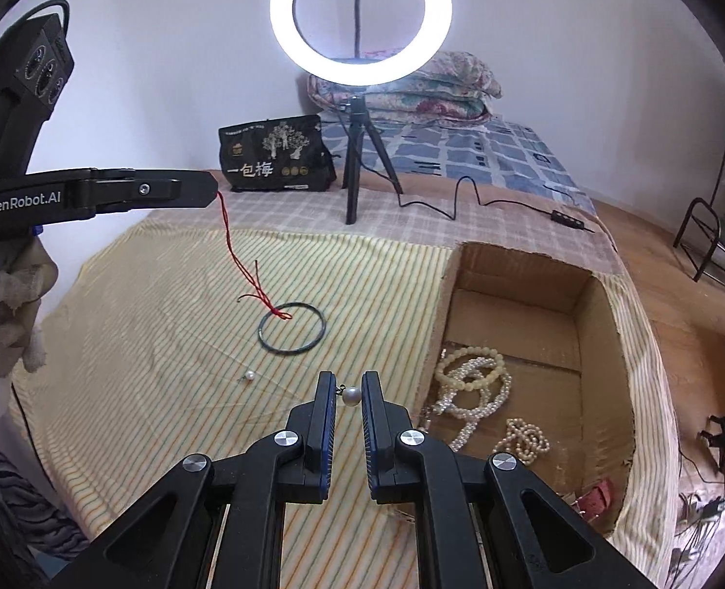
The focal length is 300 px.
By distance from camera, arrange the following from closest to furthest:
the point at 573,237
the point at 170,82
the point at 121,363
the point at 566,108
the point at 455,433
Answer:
the point at 455,433
the point at 121,363
the point at 573,237
the point at 170,82
the point at 566,108

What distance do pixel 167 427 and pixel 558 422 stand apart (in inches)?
14.01

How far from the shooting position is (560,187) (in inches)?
23.98

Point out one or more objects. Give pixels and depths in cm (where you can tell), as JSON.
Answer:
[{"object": "yellow striped cloth", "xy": [159, 320], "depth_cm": 31.3}, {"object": "open cardboard box", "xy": [514, 276], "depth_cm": 29.0}, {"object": "small white pearl earring", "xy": [351, 396]}, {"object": "dark green bangle", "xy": [292, 328]}]

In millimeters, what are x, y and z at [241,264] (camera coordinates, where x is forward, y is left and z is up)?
(376, 162, 41)

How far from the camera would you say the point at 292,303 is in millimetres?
324

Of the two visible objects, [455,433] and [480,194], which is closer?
[455,433]

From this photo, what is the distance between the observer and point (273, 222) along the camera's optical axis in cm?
45.8

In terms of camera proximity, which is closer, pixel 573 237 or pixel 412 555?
pixel 412 555

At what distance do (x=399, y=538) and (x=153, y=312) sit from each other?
1.227 ft

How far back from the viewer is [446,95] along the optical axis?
900 mm

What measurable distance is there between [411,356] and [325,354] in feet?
0.26

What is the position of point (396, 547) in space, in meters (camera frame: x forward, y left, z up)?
(0.152, -0.027, -0.175)

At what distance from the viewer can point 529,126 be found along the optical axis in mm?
1203

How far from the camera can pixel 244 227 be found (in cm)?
45.4

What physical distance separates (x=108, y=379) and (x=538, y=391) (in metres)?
0.46

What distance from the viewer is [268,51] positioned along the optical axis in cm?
74.9

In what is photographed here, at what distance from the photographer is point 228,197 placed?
553 millimetres
